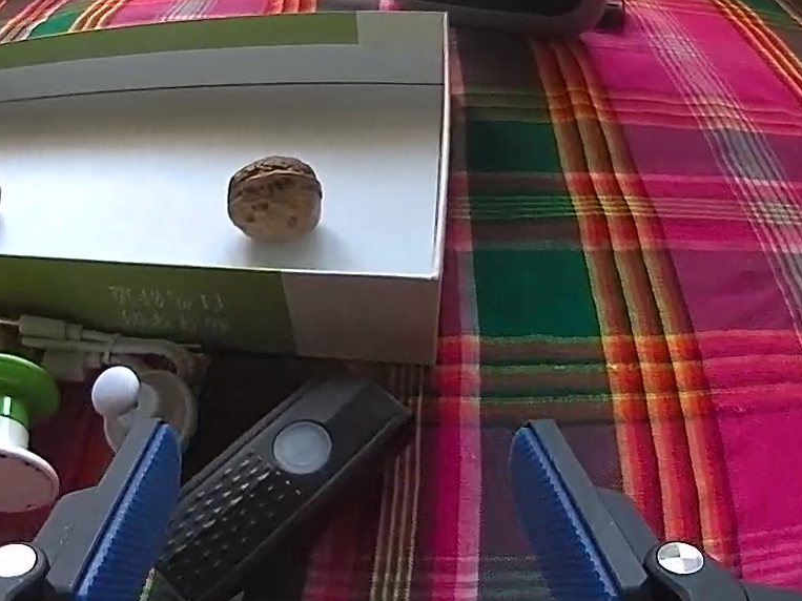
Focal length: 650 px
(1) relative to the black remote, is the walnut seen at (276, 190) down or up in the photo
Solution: up
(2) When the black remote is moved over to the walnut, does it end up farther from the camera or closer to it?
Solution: farther
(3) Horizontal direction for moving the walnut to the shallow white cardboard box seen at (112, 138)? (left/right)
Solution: left
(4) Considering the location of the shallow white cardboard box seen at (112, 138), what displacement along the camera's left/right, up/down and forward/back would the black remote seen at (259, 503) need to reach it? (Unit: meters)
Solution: 0.081 m left / 0.104 m up / 0.136 m forward
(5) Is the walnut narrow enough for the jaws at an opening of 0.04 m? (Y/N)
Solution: Y
